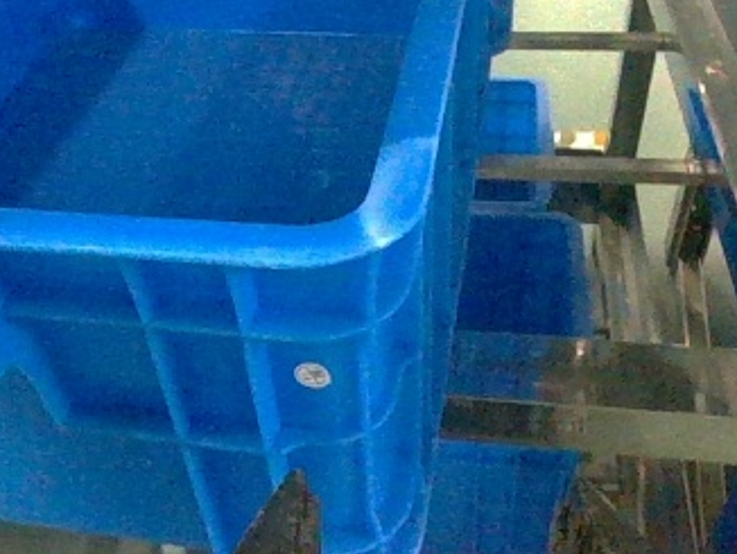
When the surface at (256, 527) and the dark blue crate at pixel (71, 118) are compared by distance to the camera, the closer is the surface at (256, 527).
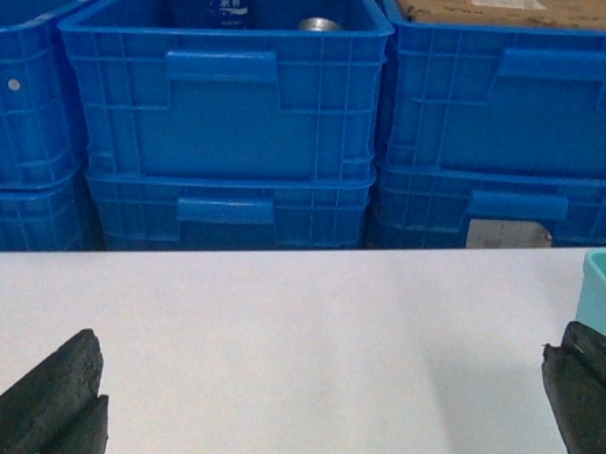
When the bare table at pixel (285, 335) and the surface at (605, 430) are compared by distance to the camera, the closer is the surface at (605, 430).
